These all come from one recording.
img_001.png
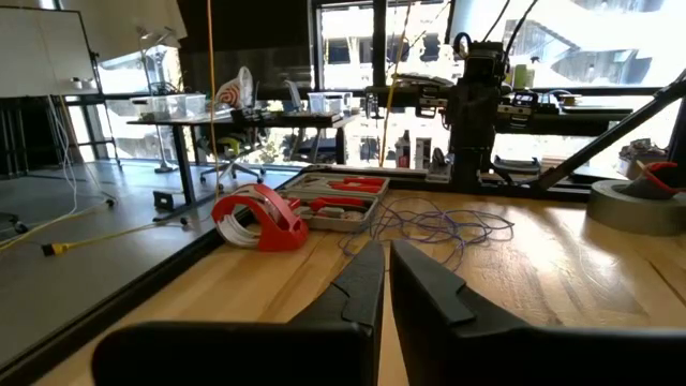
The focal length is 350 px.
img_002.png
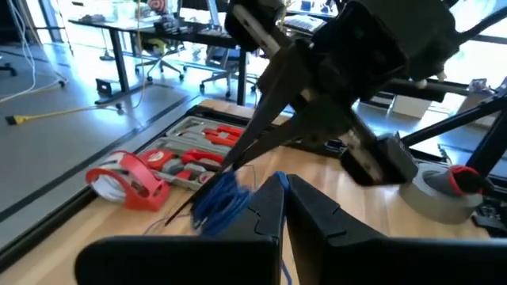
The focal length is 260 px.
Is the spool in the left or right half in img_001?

right

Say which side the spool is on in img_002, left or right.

right

